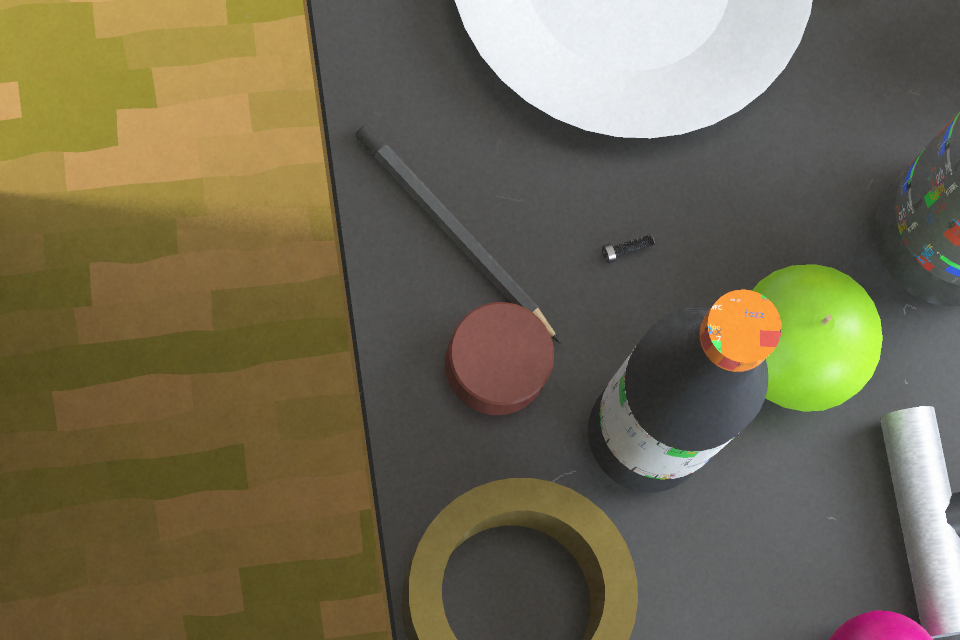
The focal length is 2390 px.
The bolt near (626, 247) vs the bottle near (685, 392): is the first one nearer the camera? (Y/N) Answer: N.
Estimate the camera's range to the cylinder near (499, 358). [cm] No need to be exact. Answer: Around 115 centimetres.
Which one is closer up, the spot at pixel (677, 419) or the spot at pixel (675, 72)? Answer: The spot at pixel (677, 419) is the nearer one.
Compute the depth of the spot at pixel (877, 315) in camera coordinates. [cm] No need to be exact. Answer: The depth is 115 centimetres.
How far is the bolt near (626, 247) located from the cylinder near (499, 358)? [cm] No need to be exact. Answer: Around 9 centimetres, point to point.
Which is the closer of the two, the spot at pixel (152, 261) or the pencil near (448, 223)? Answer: Looks like the pencil near (448, 223).
